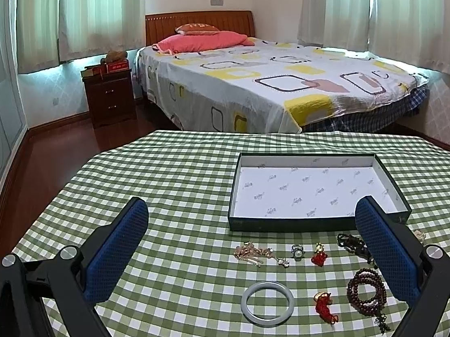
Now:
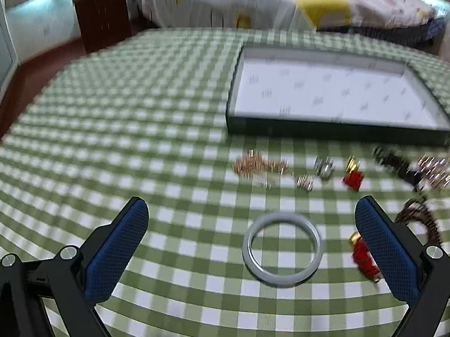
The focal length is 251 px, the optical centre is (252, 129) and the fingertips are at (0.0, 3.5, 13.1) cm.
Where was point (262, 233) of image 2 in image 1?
[254, 294]
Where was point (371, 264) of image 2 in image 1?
[328, 312]
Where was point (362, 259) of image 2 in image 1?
[321, 310]
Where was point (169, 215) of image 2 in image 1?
[191, 284]
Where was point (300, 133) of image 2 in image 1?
[281, 228]
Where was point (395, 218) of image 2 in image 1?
[347, 283]
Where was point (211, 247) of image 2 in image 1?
[220, 304]
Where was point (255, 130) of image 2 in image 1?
[249, 228]
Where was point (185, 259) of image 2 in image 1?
[203, 311]
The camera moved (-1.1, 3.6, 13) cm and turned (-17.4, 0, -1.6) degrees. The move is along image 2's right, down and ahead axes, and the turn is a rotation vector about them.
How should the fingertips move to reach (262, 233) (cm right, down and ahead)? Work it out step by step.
In image 1: (254, 294)
Lens distortion: too large to triangulate
Depth ≈ 21.2 cm
Right of the camera ≈ 0.9 cm
Down from the camera ≈ 9.3 cm
From the fingertips = (right, down, depth) - fingertips = (0.9, 9.3, 21.2) - (0.0, 3.5, 13.1) = (0.9, 5.8, 8.1) cm
Would the fingertips close on that exact spot? no
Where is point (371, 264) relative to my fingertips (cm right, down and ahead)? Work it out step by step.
In image 1: (328, 312)
Lens distortion: significant, but it mostly cancels in the depth
Without the rotation = (328, 312) rotated by (17.4, 0, 1.6) degrees = (313, 216)
Shift in x = 313 - 371 = -58 px
Pixels from centre = 313 - 252 = 61 px
Depth = (focal length · move right - pixels from centre · move ahead) / shift = (251 · (-1.1) - 61 · 13) / (-58) = (-276.1 - 793) / (-58) = -1069.1 / (-58) = 18.4 cm
Right of the camera ≈ 10.8 cm
Down from the camera ≈ 12.2 cm
From the fingertips = (right, down, depth) - fingertips = (10.8, 12.2, 18.4) - (0.0, 3.5, 13.1) = (10.8, 8.7, 5.3) cm
Would the fingertips close on that exact spot? no
